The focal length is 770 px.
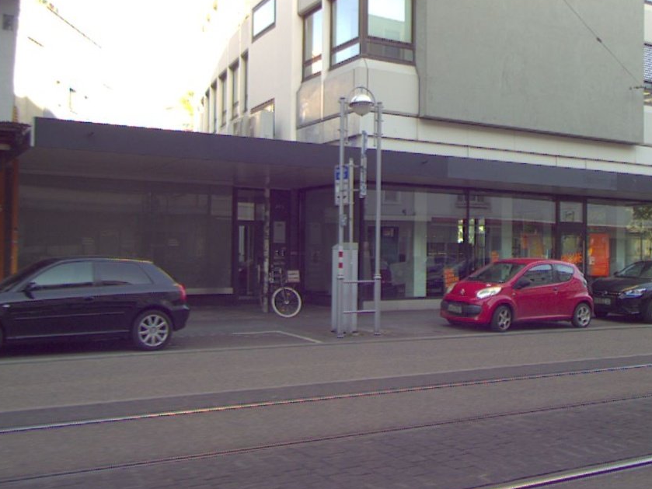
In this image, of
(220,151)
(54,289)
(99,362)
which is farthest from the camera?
(220,151)

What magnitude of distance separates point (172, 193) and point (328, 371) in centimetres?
1093

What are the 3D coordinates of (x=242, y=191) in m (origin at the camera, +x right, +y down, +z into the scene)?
(-2.79, -1.68, 25.43)

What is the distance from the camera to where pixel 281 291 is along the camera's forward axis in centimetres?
1790

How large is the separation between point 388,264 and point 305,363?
10.5 m

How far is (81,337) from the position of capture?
12.6m

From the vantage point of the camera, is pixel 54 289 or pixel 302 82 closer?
pixel 54 289

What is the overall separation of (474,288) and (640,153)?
470 inches

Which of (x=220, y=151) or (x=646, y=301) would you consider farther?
(x=646, y=301)

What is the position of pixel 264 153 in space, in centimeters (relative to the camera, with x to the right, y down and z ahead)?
(-126, -180, 1568)

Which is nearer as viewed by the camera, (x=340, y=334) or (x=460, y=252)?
(x=340, y=334)

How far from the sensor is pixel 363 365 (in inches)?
390

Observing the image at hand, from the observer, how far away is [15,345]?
38.2ft

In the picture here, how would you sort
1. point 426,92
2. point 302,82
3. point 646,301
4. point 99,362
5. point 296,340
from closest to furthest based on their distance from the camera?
1. point 99,362
2. point 296,340
3. point 646,301
4. point 426,92
5. point 302,82

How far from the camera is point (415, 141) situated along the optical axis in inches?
794

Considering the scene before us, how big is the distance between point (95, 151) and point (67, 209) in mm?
3327

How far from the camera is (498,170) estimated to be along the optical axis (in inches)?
752

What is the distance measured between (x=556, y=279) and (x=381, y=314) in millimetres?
3894

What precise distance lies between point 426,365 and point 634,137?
1762 centimetres

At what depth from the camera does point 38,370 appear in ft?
30.6

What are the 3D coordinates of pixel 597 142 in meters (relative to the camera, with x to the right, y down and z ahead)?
(8.39, -3.03, 23.59)

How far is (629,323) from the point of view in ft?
54.3

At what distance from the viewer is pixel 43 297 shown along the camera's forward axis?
11.3 m
